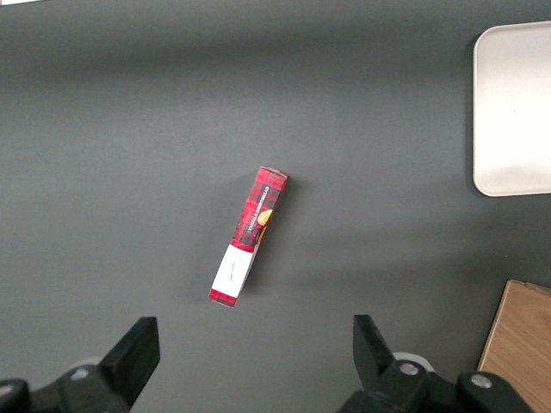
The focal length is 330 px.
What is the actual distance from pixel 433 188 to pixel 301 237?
0.23 m

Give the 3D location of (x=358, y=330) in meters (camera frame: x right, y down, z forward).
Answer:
(0.031, 0.046, 0.129)

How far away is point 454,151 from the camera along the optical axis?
53.5 cm

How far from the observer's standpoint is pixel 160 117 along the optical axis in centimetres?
54.1

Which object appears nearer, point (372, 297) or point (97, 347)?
point (372, 297)

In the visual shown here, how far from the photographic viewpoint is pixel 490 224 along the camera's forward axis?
1.794 feet

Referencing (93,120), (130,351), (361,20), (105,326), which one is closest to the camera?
(130,351)

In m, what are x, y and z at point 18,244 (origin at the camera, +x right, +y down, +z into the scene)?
(-0.449, 0.058, 0.574)

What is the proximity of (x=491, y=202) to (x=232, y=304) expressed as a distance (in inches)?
17.63

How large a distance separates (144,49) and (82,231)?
1.045ft

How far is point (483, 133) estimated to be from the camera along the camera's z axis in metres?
0.53

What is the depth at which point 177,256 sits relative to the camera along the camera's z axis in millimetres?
571

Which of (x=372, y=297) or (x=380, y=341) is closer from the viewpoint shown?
(x=380, y=341)

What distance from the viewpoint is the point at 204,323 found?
0.58 metres

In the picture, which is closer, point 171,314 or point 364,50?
point 364,50

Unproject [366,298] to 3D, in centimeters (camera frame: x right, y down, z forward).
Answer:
(15.1, 14.9, 57.0)

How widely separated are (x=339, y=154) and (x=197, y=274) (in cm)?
31.4

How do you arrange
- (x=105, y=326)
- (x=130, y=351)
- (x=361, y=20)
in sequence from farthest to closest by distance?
(x=105, y=326), (x=361, y=20), (x=130, y=351)

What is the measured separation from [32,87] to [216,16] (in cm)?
32.2

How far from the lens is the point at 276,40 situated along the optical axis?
1.707ft

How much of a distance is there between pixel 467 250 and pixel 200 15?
0.57m

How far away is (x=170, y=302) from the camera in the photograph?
0.58m

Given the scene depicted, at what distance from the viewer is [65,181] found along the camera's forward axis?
1.832 feet
